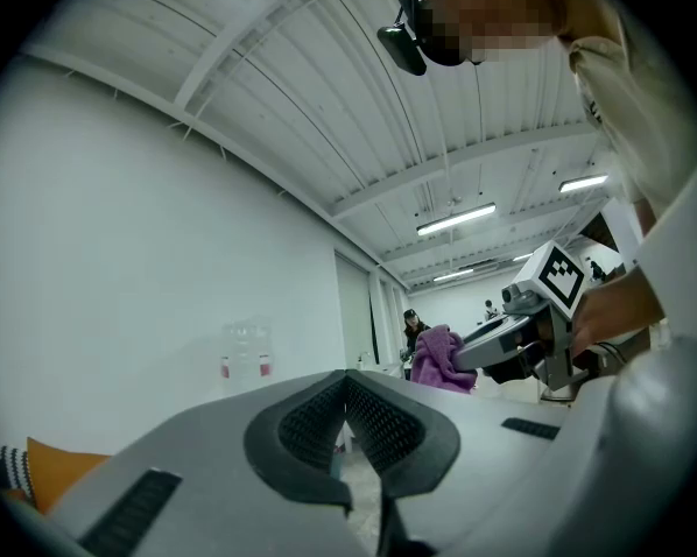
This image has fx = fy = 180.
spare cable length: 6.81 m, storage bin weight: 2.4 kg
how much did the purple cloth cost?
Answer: can't tell from the photo
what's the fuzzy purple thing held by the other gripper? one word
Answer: towel
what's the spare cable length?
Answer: The spare cable is 6.81 m long.
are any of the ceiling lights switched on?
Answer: yes, they're lit
What's the distance from my viewpoint to the spot at pixel 466,237? Roughly is fine.
Answer: The spot at pixel 466,237 is at a depth of 11 ft.
